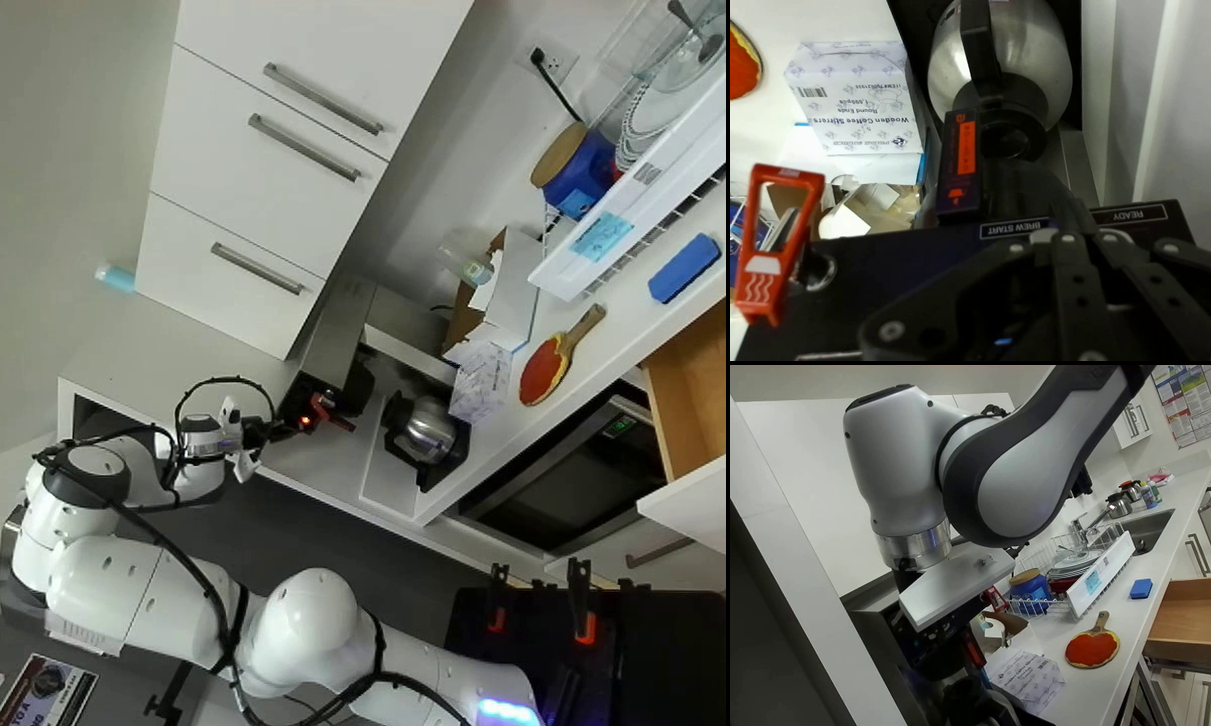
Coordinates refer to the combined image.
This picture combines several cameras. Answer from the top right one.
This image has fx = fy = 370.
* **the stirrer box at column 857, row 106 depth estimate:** 48cm.
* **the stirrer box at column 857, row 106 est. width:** 15cm.
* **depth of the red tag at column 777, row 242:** 15cm.
